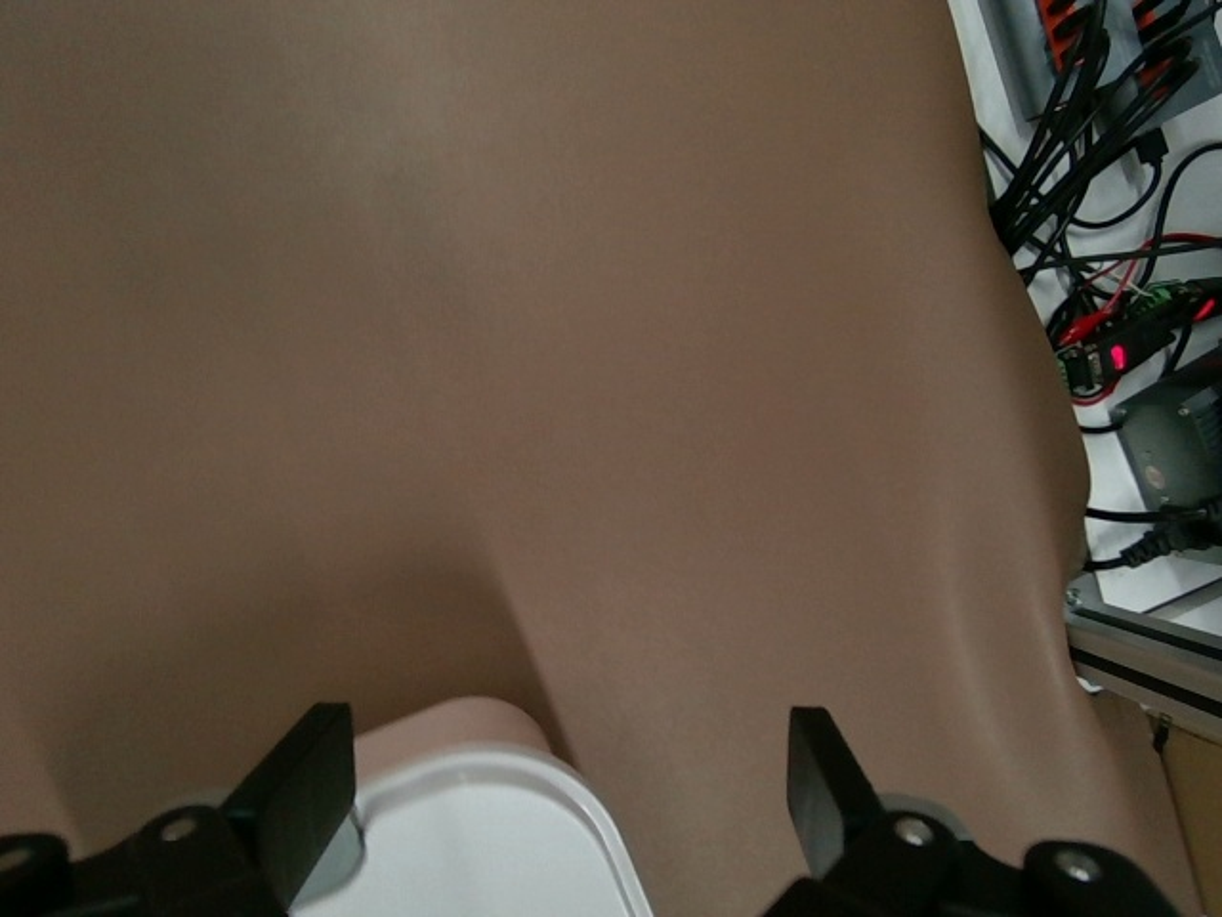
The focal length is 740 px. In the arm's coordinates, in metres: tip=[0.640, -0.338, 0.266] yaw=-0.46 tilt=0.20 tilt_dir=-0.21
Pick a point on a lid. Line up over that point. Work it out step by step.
Lid: pixel (482, 830)
Spot straight below the gripper: (510, 559)
Error right in the image ≈ -0.020 m
Error up in the image ≈ -0.078 m
Image right, in the arm's axes = (cos(yaw), sin(yaw)) = (cos(-0.46), sin(-0.46)) = (0.896, -0.444)
Image up, in the arm's axes = (-sin(yaw), cos(yaw)) = (0.444, 0.896)
Move = error right * image right + error up * image up = -0.020 * (0.896, -0.444) + (-0.078) * (0.444, 0.896) = (-0.053, -0.061) m
Goal = tip + move = (0.640, -0.338) + (-0.053, -0.061) = (0.587, -0.399) m
Length of the move = sqrt((-0.053)^2 + (-0.061)^2) = 0.081 m
Lined up to begin with (within 0.02 m)? 0.081 >= 0.02, so no
